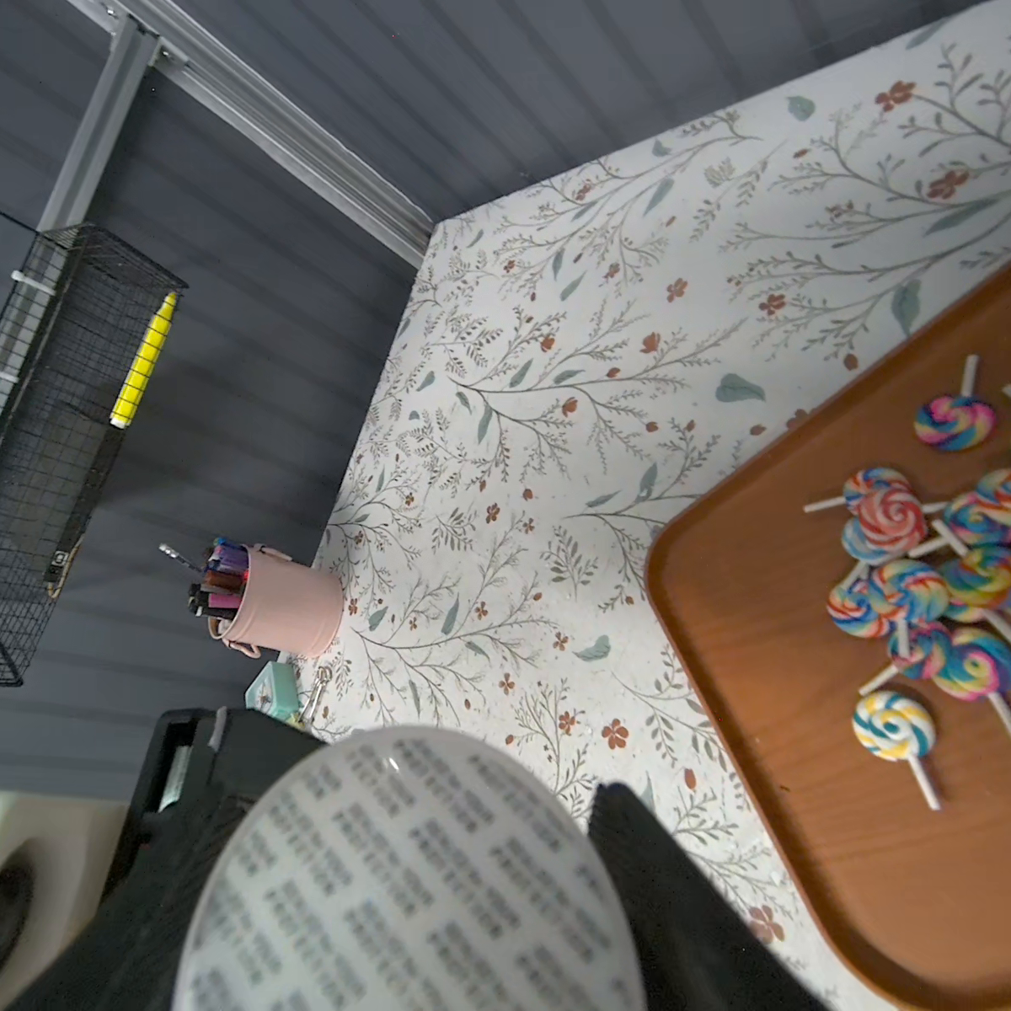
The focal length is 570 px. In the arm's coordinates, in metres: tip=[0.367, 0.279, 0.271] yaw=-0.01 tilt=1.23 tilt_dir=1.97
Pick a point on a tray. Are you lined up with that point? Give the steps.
Tray: pixel (950, 874)
Going straight down, the gripper lands at: (425, 819)
Offset right in the picture ≈ 0.022 m
Offset up in the picture ≈ -0.002 m
Picture right, in the arm's axes = (cos(yaw), sin(yaw)) = (cos(-0.01), sin(-0.01)) = (1.000, -0.010)
Picture up, in the arm's axes = (-sin(yaw), cos(yaw)) = (0.010, 1.000)
Move = offset right × picture right + offset up × picture up = 0.022 × (1.000, -0.010) + (-0.002) × (0.010, 1.000) = (0.022, -0.002) m
New position = tip + move = (0.367, 0.279) + (0.022, -0.002) = (0.389, 0.277) m
Distance to move = √(0.022² + (-0.002)²) = 0.022 m
Lined up (within 0.02 m)? 0.022 ≥ 0.02, so no
